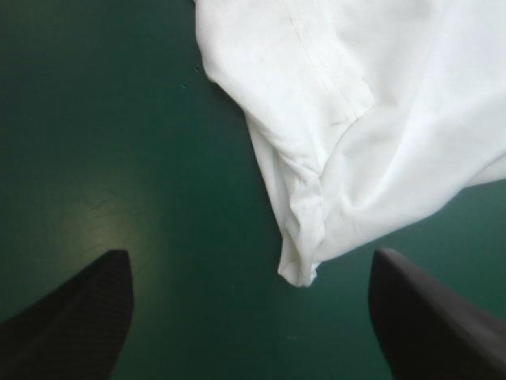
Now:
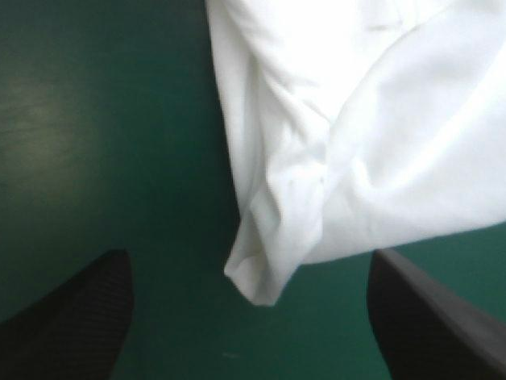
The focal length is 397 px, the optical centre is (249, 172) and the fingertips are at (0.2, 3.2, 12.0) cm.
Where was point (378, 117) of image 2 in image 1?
[347, 168]
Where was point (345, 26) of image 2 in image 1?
[317, 125]
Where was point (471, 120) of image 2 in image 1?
[402, 161]
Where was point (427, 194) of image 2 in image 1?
[384, 205]
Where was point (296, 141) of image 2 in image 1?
[302, 186]
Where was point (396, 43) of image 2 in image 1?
[347, 129]
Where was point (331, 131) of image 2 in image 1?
[321, 178]
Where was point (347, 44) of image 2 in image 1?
[321, 134]
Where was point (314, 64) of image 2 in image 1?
[304, 146]
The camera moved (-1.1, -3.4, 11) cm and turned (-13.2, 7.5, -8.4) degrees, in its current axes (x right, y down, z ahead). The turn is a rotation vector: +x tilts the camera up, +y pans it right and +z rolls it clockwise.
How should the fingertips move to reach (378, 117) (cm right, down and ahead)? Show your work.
Same point in image 1: (347, 168)
Lens distortion: small
With the camera's turn undone = (347, 168) rotated by (13.2, -7.5, 8.4) degrees = (301, 87)
Disparity in x = 301 - 378 = -77 px
Pixels from centre = 301 - 249 = 52 px
Depth = (focal length × move right - pixels from centre × move ahead) / disparity = (397 × (-1.1) - 52 × 11) / (-77) = (-436.7 - 572) / (-77) = -1008.7 / (-77) = 13.1 cm
Right of the camera = (x - centre x) × depth / focal length = (378 - 249) × 13.1 / 397 = 4.3 cm
Down from the camera = (y - centre y) × depth / focal length = (117 - 172) × 13.1 / 397 = -1.8 cm
Offset = (right, down, depth) - fingertips = (4.3, -1.8, 13.1) - (0.2, 3.2, 12.0) = (4.1, -5.0, 1.1) cm
Would closing now pinch that exact spot? no
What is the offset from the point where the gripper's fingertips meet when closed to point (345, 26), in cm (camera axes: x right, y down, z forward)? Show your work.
Same point in image 1: (317, 125)
Lens distortion: small
With the camera's turn undone = (317, 125) rotated by (13.2, -7.5, 8.4) degrees = (280, 37)
Disparity in x = 280 - 345 = -65 px
Pixels from centre = 280 - 249 = 31 px
Depth = (focal length × move right - pixels from centre × move ahead) / disparity = (397 × (-1.1) - 31 × 11) / (-65) = (-436.7 - 341) / (-65) = -777.7 / (-65) = 12.0 cm
Right of the camera = (x - centre x) × depth / focal length = (345 - 249) × 12.0 / 397 = 2.9 cm
Down from the camera = (y - centre y) × depth / focal length = (26 - 172) × 12.0 / 397 = -4.4 cm
Offset = (right, down, depth) - fingertips = (2.9, -4.4, 12.0) - (0.2, 3.2, 12.0) = (2.7, -7.6, 0.0) cm
Would closing now pinch that exact spot? no
